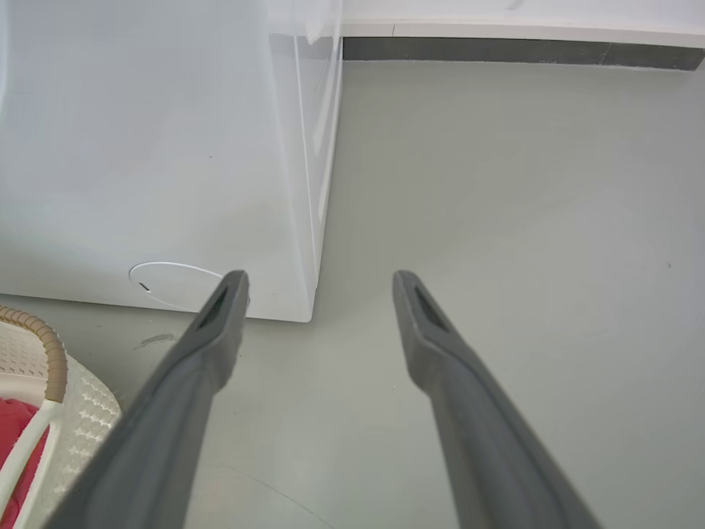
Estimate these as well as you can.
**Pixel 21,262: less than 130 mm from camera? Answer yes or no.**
no

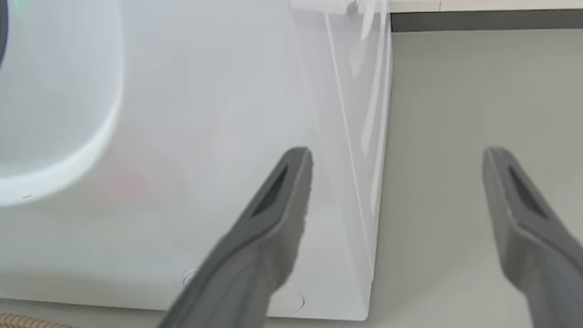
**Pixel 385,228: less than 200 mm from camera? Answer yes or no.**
no

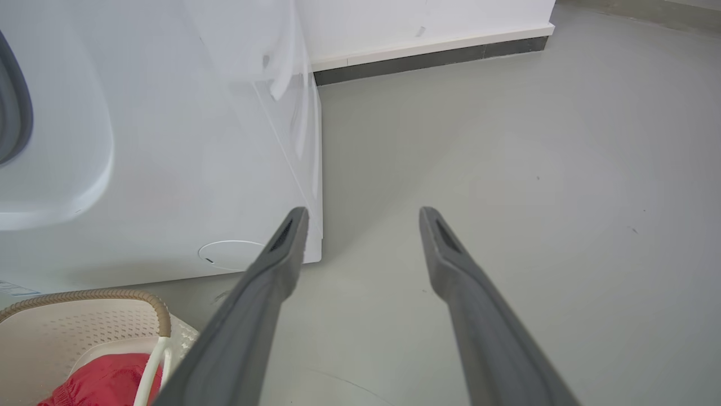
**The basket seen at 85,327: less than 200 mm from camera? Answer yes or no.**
no

